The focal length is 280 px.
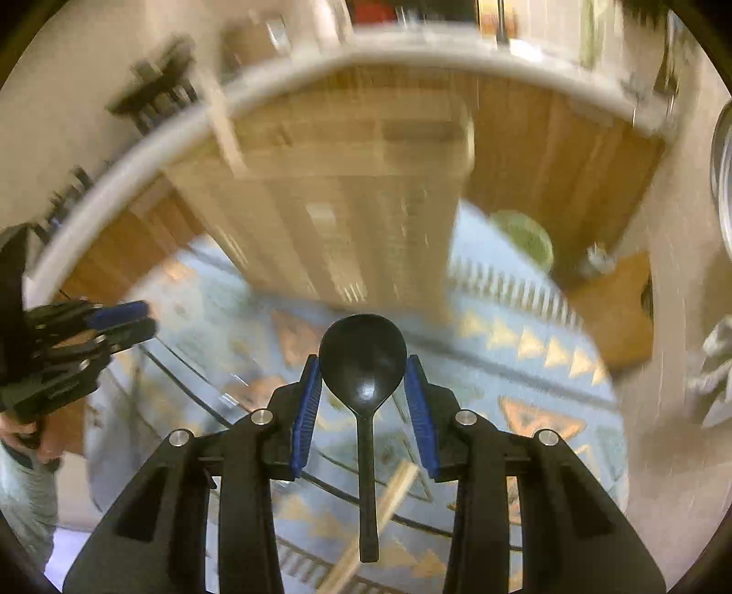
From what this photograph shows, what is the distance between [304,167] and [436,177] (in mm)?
65

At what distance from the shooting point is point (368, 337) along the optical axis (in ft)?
0.40

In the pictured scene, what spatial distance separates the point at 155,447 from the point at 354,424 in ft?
0.69

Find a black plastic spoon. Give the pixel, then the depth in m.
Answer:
(363,360), 0.118 m

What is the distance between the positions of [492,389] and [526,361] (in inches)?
1.56

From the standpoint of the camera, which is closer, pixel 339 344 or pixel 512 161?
pixel 339 344

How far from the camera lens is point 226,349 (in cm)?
24.3

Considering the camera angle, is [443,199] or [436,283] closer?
[443,199]

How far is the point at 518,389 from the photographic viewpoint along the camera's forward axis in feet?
0.64

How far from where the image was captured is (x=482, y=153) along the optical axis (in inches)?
31.76

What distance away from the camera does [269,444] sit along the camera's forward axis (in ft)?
0.23

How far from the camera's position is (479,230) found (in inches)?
11.00

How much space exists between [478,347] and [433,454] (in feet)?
0.55

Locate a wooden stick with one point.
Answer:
(379, 511)

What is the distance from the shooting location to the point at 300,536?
154mm

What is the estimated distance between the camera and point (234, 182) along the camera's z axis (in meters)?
0.14

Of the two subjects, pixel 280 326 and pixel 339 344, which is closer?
pixel 339 344

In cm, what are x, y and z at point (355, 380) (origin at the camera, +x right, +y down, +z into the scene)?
(-0.4, 3.4, 11.4)

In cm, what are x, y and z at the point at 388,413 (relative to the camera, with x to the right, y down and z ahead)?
(1.7, 8.7, 20.1)
